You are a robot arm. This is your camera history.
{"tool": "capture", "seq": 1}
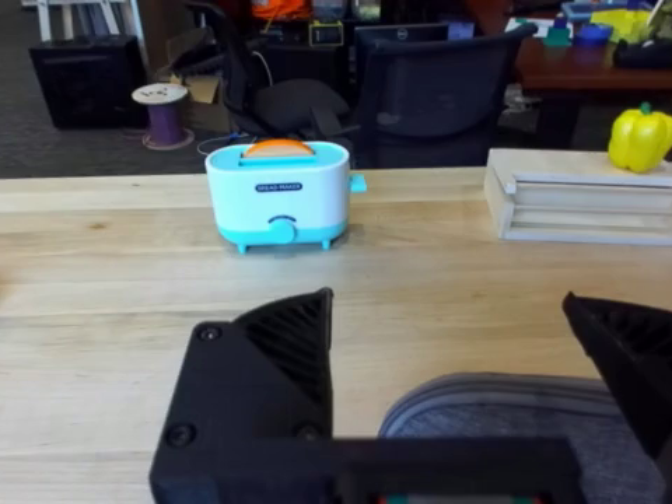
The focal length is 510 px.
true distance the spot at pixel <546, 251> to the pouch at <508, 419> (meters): 0.307
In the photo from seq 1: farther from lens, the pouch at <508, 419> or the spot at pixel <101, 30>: spot at pixel <101, 30>
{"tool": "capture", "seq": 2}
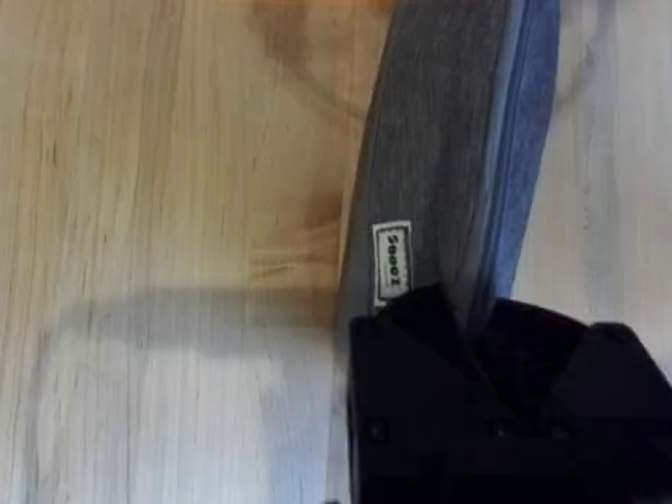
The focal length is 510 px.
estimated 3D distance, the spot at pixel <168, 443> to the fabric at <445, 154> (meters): 0.187
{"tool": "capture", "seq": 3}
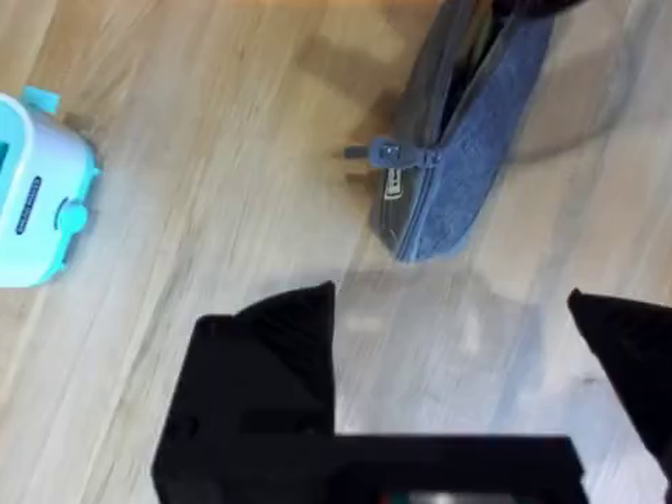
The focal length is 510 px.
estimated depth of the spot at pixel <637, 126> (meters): 0.397
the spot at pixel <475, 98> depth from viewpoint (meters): 0.310
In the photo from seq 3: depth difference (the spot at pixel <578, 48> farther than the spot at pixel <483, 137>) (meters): 0.077
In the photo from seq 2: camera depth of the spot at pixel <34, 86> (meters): 0.261
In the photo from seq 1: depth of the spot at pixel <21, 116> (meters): 3.449
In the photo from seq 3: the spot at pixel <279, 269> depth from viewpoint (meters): 0.412
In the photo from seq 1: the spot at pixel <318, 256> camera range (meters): 0.512
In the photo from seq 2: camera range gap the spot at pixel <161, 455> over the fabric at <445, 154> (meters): 0.080
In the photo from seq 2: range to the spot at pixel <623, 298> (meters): 0.283
